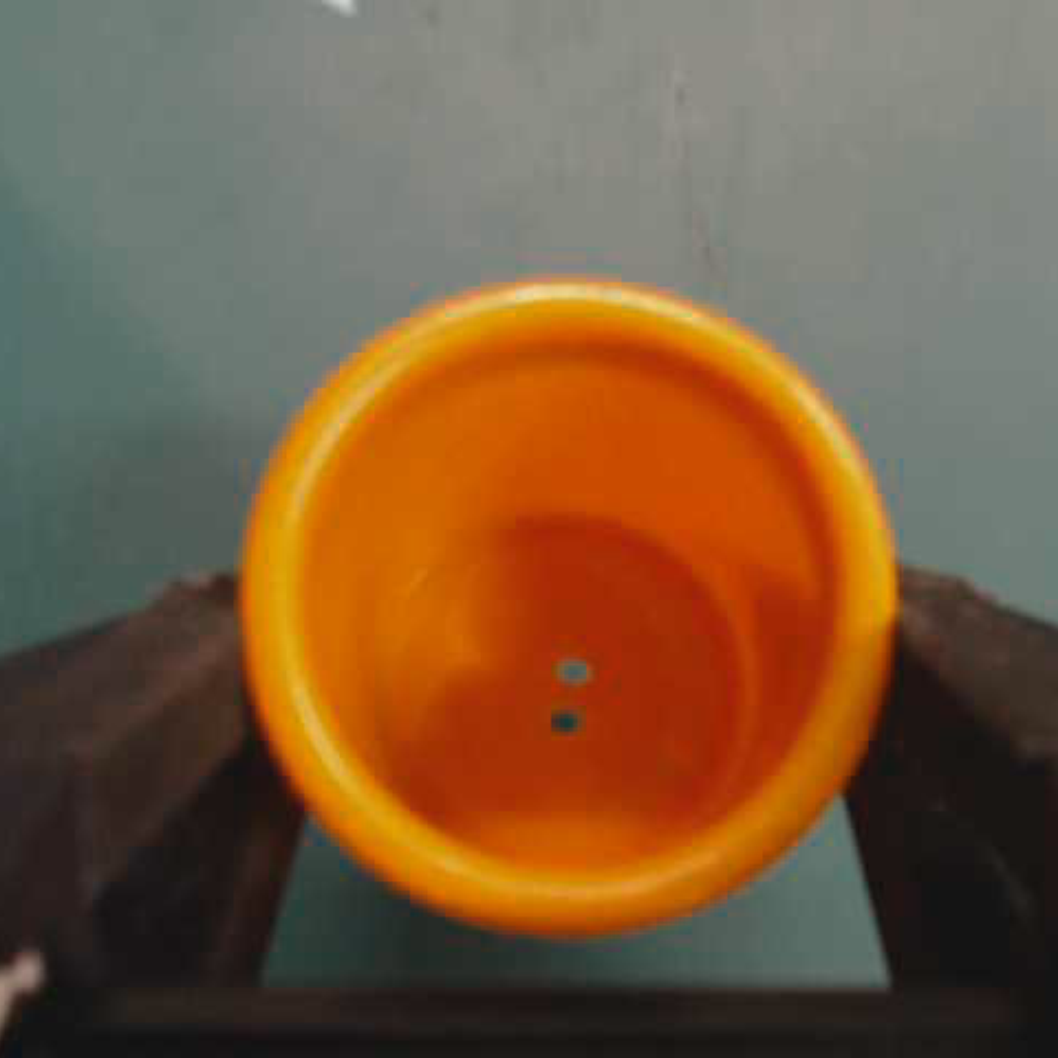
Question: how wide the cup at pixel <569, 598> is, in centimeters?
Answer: around 5.5 cm

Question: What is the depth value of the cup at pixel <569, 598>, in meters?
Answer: around 0.163 m

